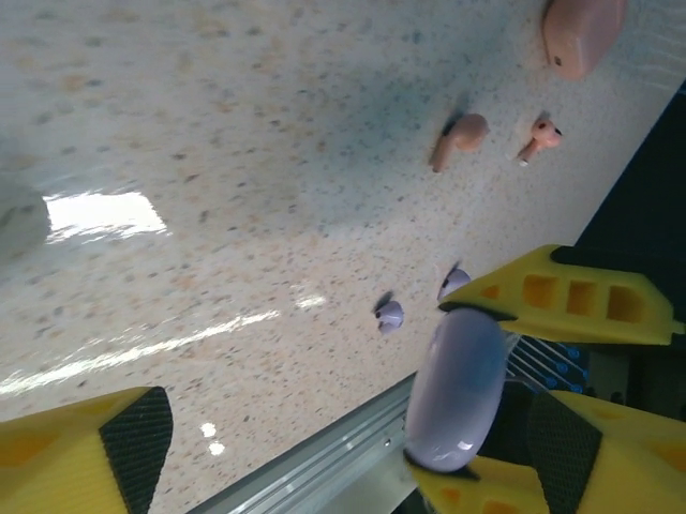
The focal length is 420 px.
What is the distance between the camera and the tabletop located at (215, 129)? Maybe 113 mm.
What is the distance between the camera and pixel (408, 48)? Maybe 148 mm.
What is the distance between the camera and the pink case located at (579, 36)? Maybe 195 mm.
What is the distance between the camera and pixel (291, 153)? Maybe 137 mm.
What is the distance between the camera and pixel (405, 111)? Maybe 167 mm.
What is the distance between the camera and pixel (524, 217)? Maybe 369 mm.
